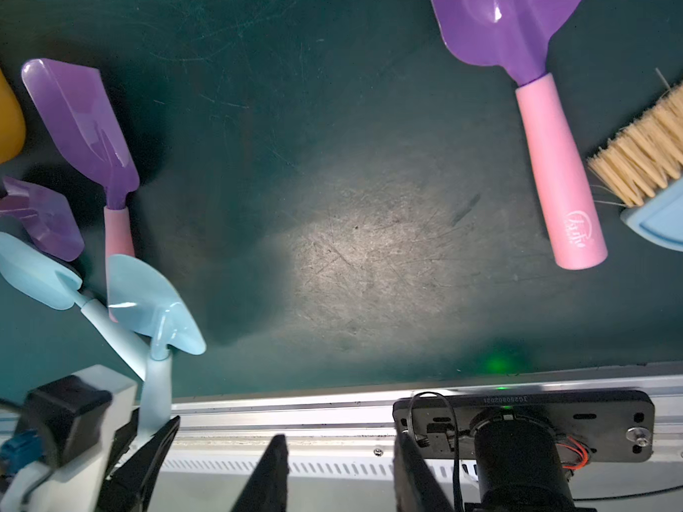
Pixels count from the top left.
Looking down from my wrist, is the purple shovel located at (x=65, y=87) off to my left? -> yes
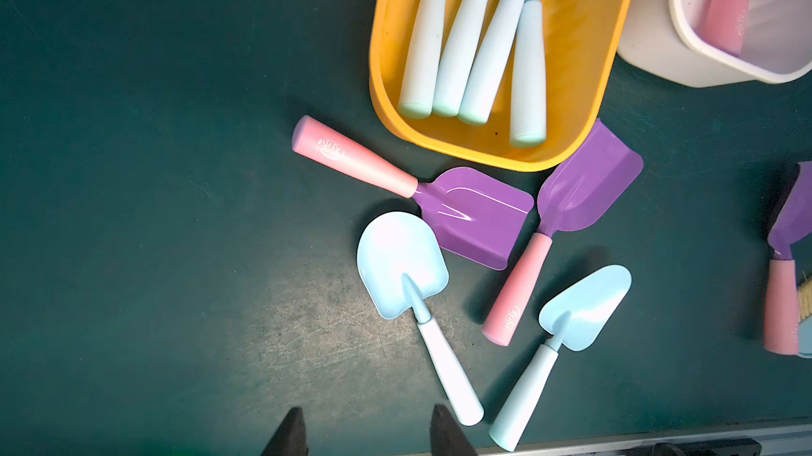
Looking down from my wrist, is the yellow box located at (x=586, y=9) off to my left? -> no
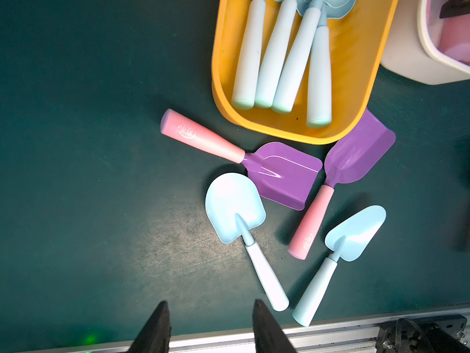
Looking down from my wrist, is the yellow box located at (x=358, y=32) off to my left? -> no
